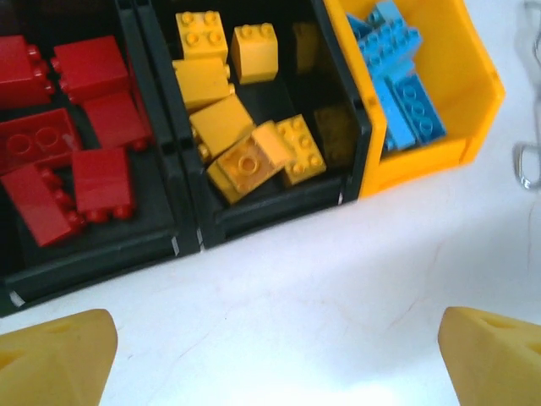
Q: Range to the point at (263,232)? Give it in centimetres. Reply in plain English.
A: Roughly 26 centimeters.
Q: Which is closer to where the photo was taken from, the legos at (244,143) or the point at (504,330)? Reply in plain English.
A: The point at (504,330) is nearer the lens.
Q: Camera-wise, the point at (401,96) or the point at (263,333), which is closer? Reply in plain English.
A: It's the point at (263,333).
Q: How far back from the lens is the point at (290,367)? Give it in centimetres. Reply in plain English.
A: The point at (290,367) sits about 25 centimeters away.
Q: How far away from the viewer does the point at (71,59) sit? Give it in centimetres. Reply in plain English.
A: The camera is 22 centimeters from the point at (71,59).
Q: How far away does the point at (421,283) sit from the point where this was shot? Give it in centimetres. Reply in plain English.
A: About 29 centimeters from the camera.
